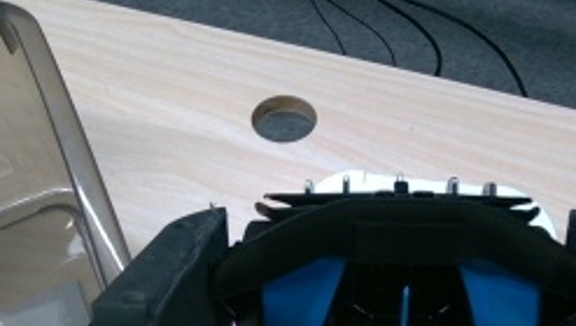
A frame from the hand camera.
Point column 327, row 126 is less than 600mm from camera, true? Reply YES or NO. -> YES
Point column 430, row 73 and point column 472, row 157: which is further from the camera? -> Point column 430, row 73
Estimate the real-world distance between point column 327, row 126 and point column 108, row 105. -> 168mm
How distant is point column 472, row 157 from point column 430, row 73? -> 999mm
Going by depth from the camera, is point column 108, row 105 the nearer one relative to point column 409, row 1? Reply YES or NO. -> YES
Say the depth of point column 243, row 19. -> 1460mm
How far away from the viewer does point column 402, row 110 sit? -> 395mm
